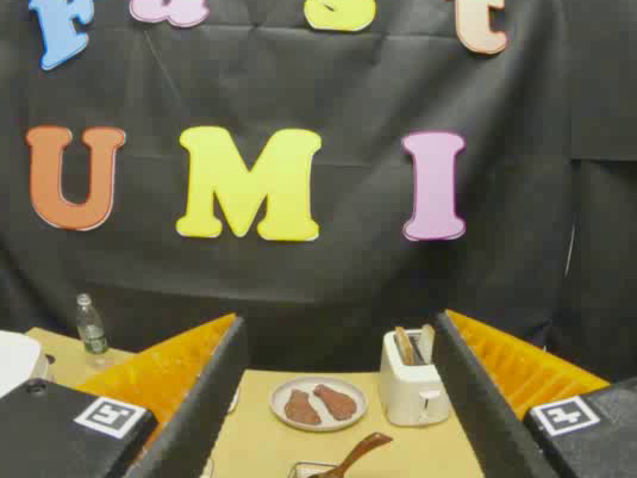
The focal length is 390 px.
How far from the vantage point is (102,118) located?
0.812m

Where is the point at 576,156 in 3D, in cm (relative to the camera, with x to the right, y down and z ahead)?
(78.3, -24.7, 94.9)

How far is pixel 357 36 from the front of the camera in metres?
0.904

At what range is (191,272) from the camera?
0.947 metres

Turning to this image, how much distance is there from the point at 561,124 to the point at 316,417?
1124 millimetres

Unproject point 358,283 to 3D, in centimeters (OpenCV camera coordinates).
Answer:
(10.3, 13.2, 98.9)

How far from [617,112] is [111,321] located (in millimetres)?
1528

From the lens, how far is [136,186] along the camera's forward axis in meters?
0.877

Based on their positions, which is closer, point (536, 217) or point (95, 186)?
point (95, 186)

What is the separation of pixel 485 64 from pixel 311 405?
111.3 centimetres

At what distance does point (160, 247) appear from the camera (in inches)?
36.26

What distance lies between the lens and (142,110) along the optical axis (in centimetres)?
83.8

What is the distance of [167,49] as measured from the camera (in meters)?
0.827

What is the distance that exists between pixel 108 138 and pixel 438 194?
86.7 centimetres

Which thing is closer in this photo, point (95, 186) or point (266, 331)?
point (95, 186)

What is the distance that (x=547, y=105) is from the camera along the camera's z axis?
955 millimetres

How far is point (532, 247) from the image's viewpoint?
1007 millimetres

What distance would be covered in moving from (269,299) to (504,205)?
2.292 ft

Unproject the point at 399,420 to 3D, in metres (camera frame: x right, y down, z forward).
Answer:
(0.150, 0.416, 0.675)

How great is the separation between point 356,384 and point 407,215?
1.635 feet
